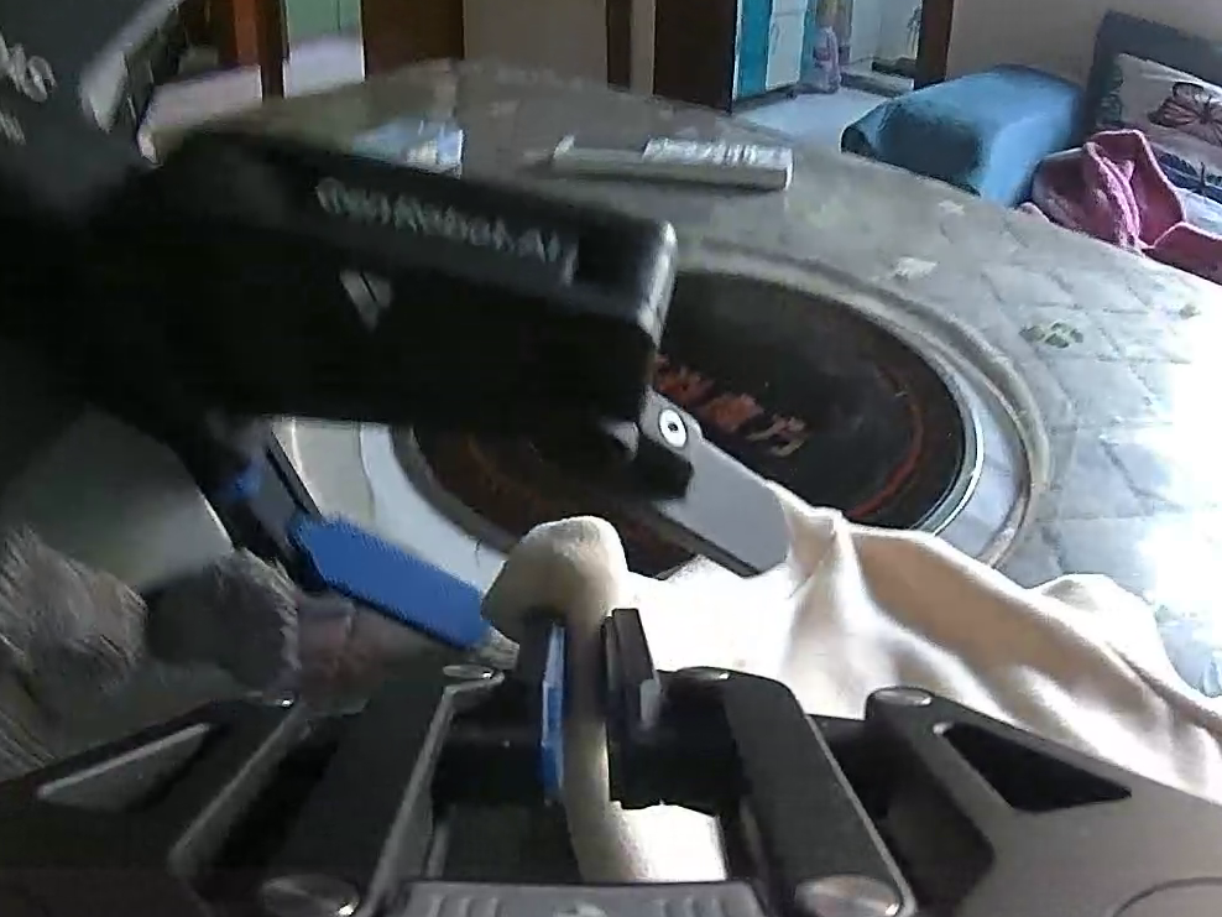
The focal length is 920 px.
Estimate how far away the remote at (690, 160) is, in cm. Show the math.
Actual span ≈ 16.3 cm
Edges: (554, 149), (790, 169)
Apparent span = √((790 - 554)² + (169 - 149)²) = 237 px
Depth = focal length × actual span / apparent span = 920 × 16.3 / 237 = 63.3 cm
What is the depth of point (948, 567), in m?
0.25
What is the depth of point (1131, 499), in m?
0.32
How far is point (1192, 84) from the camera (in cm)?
140.5
